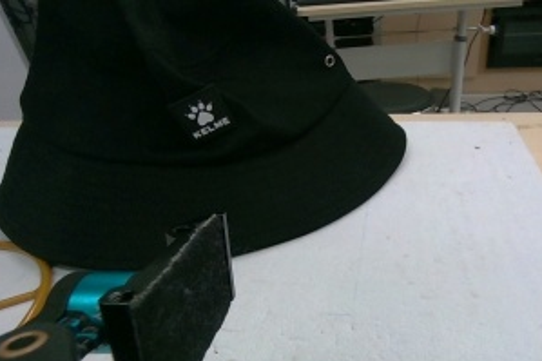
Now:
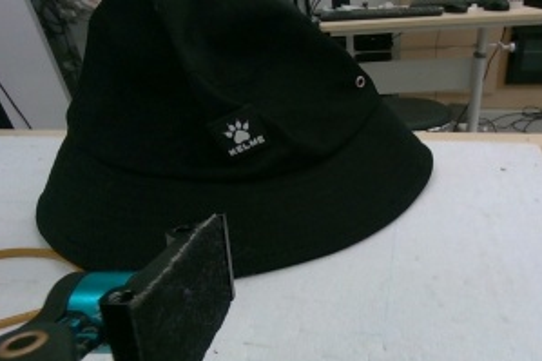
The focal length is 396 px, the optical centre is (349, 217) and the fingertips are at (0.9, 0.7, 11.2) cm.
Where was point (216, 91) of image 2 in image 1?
[175, 70]
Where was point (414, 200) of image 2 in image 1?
[387, 180]
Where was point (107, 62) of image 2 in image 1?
[60, 43]
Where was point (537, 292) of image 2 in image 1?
[508, 268]
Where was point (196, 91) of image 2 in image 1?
[154, 71]
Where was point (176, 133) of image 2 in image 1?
[137, 116]
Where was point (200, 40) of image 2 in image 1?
[157, 17]
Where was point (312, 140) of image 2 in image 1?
[280, 121]
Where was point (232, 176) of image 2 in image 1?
[198, 160]
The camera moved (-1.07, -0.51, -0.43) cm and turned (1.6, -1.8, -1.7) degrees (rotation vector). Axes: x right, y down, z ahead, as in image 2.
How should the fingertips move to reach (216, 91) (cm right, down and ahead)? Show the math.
In image 1: (175, 70)
Lens distortion: small
Corrected for the turn = (175, 70) rotated by (-1.6, 1.8, 1.7) degrees = (195, 79)
Shift in x = 195 - 216 = -21 px
Pixels from centre = 195 - 349 = -154 px
Depth = (focal length * move right - pixels from centre * move ahead) / shift = (396 * (-1.07) - (-154) * (-0.43)) / (-21) = (-423.72 - 66.22) / (-21) = -489.94 / (-21) = 23.3 cm
Right of the camera = (x - centre x) * depth / focal length = (216 - 349) * 23.3 / 396 = -7.8 cm
Down from the camera = (y - centre y) * depth / focal length = (91 - 217) * 23.3 / 396 = -7.4 cm
Offset = (right, down, depth) - fingertips = (-7.8, -7.4, 23.3) - (0.9, 0.7, 11.2) = (-8.7, -8.1, 12.1) cm
Would closing now pinch that exact spot? no
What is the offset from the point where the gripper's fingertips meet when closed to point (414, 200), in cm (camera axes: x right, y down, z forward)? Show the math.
In image 1: (387, 180)
Lens distortion: small
Corrected for the turn = (387, 180) rotated by (-1.6, 1.8, 1.7) degrees = (400, 192)
Shift in x = 400 - 414 = -14 px
Pixels from centre = 400 - 349 = 51 px
Depth = (focal length * move right - pixels from centre * move ahead) / shift = (396 * (-1.07) - 51 * (-0.43)) / (-14) = (-423.72 - (-21.93)) / (-14) = -401.79 / (-14) = 28.7 cm
Right of the camera = (x - centre x) * depth / focal length = (414 - 349) * 28.7 / 396 = 4.7 cm
Down from the camera = (y - centre y) * depth / focal length = (200 - 217) * 28.7 / 396 = -1.2 cm
Offset = (right, down, depth) - fingertips = (4.7, -1.2, 28.7) - (0.9, 0.7, 11.2) = (3.8, -1.9, 17.5) cm
Would closing now pinch that exact spot? no
